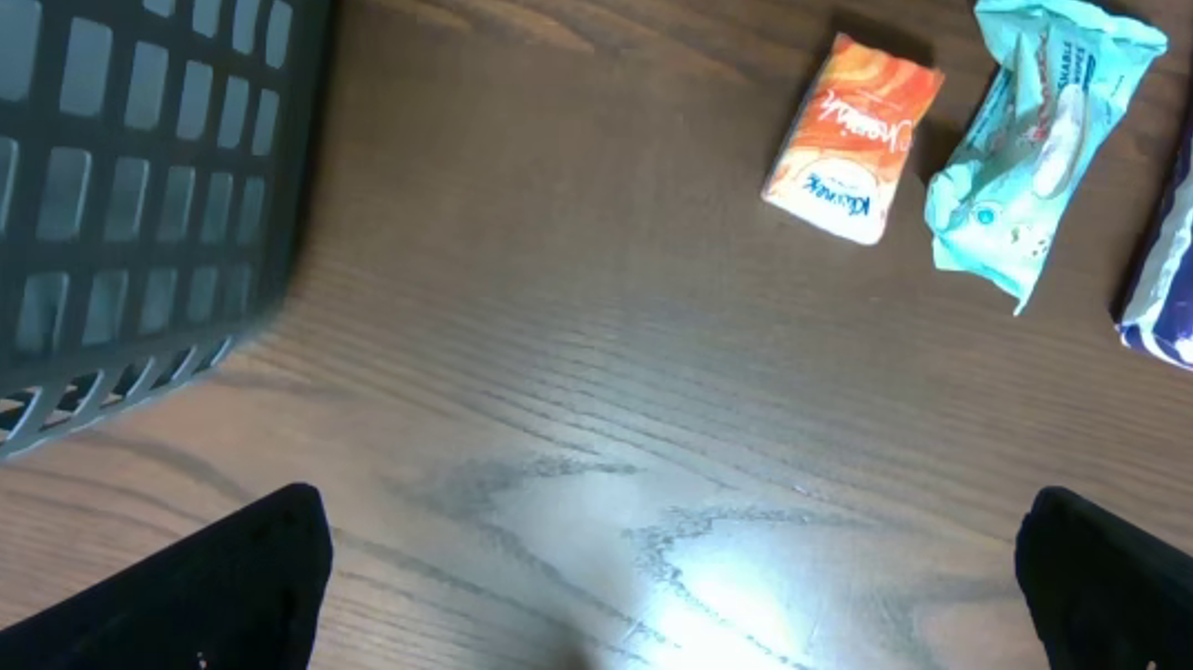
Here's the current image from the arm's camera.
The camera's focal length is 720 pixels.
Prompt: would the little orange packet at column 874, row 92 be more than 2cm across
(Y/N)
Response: Y

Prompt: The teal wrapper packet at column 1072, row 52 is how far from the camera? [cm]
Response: 27cm

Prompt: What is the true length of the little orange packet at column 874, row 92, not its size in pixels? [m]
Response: 0.07m

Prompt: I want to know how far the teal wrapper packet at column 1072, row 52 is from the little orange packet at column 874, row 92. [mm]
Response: 74mm

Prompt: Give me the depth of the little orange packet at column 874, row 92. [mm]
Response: 283mm

